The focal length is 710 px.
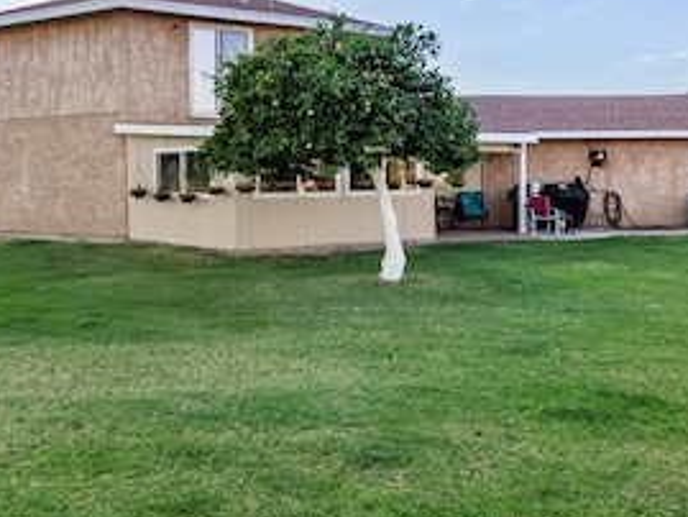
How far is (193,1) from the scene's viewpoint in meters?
13.8

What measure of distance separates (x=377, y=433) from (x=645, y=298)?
5892mm

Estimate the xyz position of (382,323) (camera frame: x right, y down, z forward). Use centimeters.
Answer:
(37, 64, 757)

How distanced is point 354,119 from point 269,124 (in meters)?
1.24

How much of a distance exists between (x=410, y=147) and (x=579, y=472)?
6611 mm

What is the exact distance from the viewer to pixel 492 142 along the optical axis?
16314mm

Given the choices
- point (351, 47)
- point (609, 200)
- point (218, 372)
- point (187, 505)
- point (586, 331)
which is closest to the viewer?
point (187, 505)

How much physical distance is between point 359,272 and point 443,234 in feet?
21.3

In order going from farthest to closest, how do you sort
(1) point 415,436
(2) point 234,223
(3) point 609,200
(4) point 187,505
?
(3) point 609,200 → (2) point 234,223 → (1) point 415,436 → (4) point 187,505

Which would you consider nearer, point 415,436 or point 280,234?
point 415,436

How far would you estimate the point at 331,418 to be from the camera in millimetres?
4644

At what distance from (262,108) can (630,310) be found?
531 centimetres

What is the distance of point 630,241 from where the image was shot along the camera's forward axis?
15.4m

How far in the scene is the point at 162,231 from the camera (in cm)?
1352

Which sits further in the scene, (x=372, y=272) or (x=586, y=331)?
(x=372, y=272)

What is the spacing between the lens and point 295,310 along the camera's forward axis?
26.8 feet

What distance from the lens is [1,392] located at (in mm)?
4974

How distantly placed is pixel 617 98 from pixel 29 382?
20.7 meters

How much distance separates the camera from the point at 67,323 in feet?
23.8

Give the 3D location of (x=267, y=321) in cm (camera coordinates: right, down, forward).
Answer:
(-84, 63, 762)

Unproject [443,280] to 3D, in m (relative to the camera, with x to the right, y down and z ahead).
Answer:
(1.39, 0.25, 10.39)

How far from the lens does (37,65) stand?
14.5 metres

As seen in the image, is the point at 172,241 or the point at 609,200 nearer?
the point at 172,241
